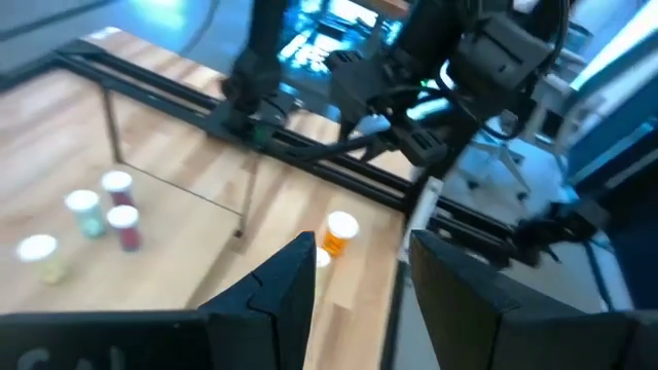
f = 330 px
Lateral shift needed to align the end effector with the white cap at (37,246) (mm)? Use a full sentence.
The horizontal offset in the image from the tool tip to the white cap at (37,246) is 295 mm to the left.
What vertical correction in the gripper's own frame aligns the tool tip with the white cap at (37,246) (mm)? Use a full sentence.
The up/down move of the end effector in its own frame that lines it up with the white cap at (37,246) is 105 mm down.
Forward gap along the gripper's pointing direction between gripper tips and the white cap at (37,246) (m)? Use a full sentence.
To be level with the white cap at (37,246), the gripper must still advance 0.181 m.
